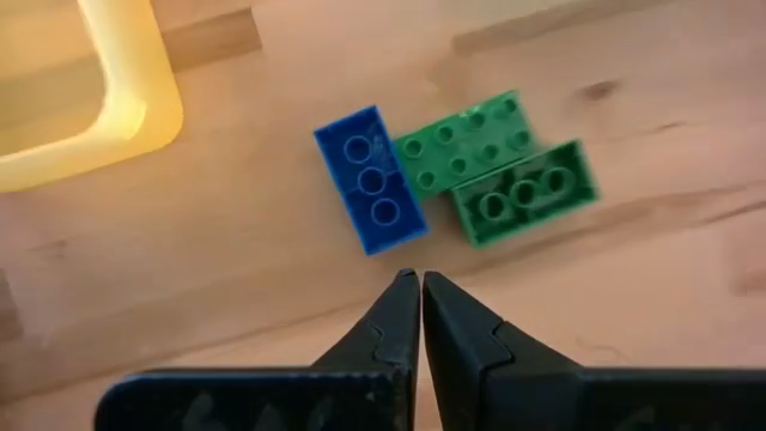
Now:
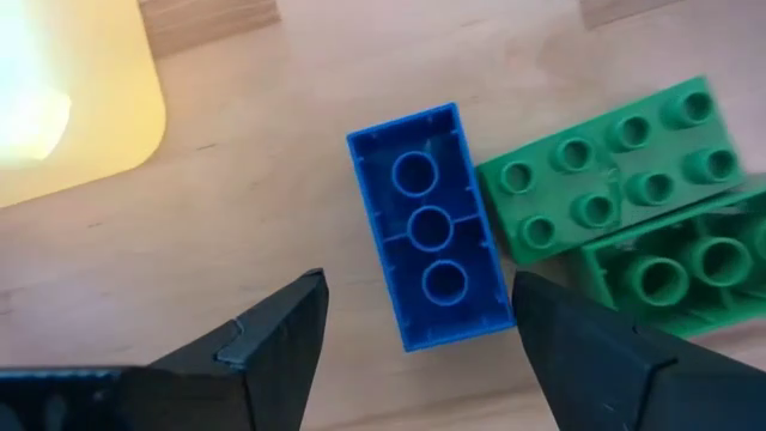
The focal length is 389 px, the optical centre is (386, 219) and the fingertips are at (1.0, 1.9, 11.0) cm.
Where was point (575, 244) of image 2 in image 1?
[447, 187]
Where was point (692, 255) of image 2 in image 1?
[510, 191]
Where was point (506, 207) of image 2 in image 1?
[408, 166]
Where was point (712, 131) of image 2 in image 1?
[517, 120]
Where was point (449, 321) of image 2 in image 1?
[390, 234]
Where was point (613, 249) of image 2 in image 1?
[469, 189]
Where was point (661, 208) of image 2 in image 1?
[492, 165]
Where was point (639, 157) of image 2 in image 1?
[480, 135]
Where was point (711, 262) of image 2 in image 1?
[523, 195]
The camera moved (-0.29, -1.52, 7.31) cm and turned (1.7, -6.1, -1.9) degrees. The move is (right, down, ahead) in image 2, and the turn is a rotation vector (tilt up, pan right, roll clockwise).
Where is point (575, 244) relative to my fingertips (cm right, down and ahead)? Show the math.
In image 1: (447, 187)
Lens distortion: small
Without the rotation = (447, 187) rotated by (-1.7, 6.1, 1.9) degrees = (491, 201)
Disparity in x = 491 - 575 = -84 px
Pixels from centre = 491 - 386 = 105 px
Depth = (focal length * move right - pixels from centre * move ahead) / disparity = (389 * (-0.29) - 105 * 7.31) / (-84) = (-112.81 - 767.55) / (-84) = -880.36 / (-84) = 10.5 cm
Right of the camera = (x - centre x) * depth / focal length = (575 - 386) * 10.5 / 389 = 5.1 cm
Down from the camera = (y - centre y) * depth / focal length = (244 - 219) * 10.5 / 389 = 0.7 cm
Offset = (right, down, depth) - fingertips = (5.1, 0.7, 10.5) - (1.0, 1.9, 11.0) = (4.1, -1.2, -0.5) cm
Between the fingers? maybe
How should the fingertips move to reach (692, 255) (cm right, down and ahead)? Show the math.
In image 1: (510, 191)
Lens distortion: small
Without the rotation = (510, 191) rotated by (-1.7, 6.1, 1.9) degrees = (558, 207)
Disparity in x = 558 - 692 = -134 px
Pixels from centre = 558 - 386 = 172 px
Depth = (focal length * move right - pixels from centre * move ahead) / disparity = (389 * (-0.29) - 172 * 7.31) / (-134) = (-112.81 - 1257.32) / (-134) = -1370.13 / (-134) = 10.2 cm
Right of the camera = (x - centre x) * depth / focal length = (692 - 386) * 10.2 / 389 = 8.0 cm
Down from the camera = (y - centre y) * depth / focal length = (255 - 219) * 10.2 / 389 = 0.9 cm
Offset = (right, down, depth) - fingertips = (8.0, 0.9, 10.2) - (1.0, 1.9, 11.0) = (7.0, -1.0, -0.8) cm
Between the fingers? no
